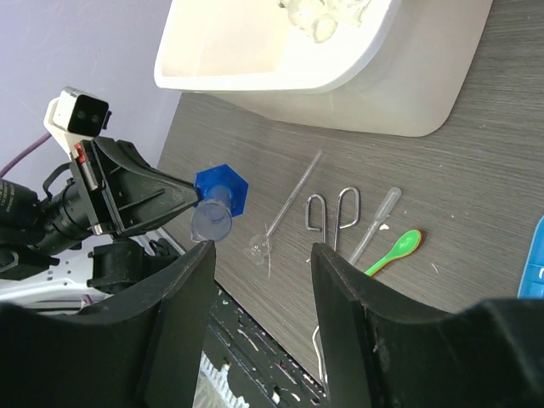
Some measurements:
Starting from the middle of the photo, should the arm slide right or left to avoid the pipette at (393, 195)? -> left
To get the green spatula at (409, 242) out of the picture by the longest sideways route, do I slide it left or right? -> left
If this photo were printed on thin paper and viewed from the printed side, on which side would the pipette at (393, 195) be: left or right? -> right
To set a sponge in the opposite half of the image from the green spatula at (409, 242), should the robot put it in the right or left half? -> left
